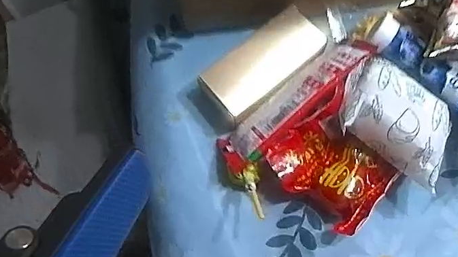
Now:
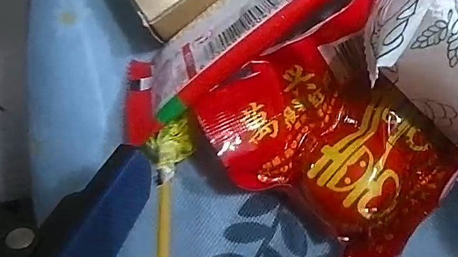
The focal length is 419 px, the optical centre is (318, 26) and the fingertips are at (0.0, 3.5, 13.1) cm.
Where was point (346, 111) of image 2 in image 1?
[334, 152]
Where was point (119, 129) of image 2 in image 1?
[215, 173]
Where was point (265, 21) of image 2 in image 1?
[294, 112]
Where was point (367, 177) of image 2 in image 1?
[347, 179]
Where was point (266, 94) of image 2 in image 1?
[296, 146]
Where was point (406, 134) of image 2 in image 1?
[364, 160]
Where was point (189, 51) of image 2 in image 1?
[256, 129]
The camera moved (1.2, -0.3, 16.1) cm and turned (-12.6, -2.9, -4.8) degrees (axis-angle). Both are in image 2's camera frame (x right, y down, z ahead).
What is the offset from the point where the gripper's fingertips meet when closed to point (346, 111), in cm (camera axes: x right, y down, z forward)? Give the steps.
In image 1: (334, 152)
Lens distortion: too large to triangulate
Depth ≈ 14.5 cm
Right of the camera = (x − centre x) × depth ÷ focal length = (346 − 318) × 14.5 ÷ 419 = 1.0 cm
Down from the camera = (y − centre y) × depth ÷ focal length = (111 − 26) × 14.5 ÷ 419 = 2.9 cm
From the fingertips = (right, down, depth) − fingertips = (1.0, 2.9, 14.5) − (0.0, 3.5, 13.1) = (1.0, -0.6, 1.4) cm
Between the fingers? no
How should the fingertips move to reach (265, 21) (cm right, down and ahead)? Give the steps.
In image 1: (294, 112)
Lens distortion: small
With the camera's turn undone = (294, 112) rotated by (12.6, 2.9, 4.8) degrees = (312, 17)
Shift in x = 312 − 265 = 47 px
Pixels from centre = 312 − 318 = -6 px
Depth = (focal length × move right − pixels from centre × move ahead) ÷ shift = (419 × 1.2 − (-6) × 16.1) ÷ 47 = (502.8 − (-96.6)) ÷ 47 = 599.4 ÷ 47 = 12.8 cm
Right of the camera = (x − centre x) × depth ÷ focal length = (265 − 318) × 12.8 ÷ 419 = -1.6 cm
Down from the camera = (y − centre y) × depth ÷ focal length = (21 − 26) × 12.8 ÷ 419 = -0.2 cm
From the fingertips = (right, down, depth) − fingertips = (-1.6, -0.2, 12.8) − (0.0, 3.5, 13.1) = (-1.6, -3.7, -0.3) cm
Between the fingers? no
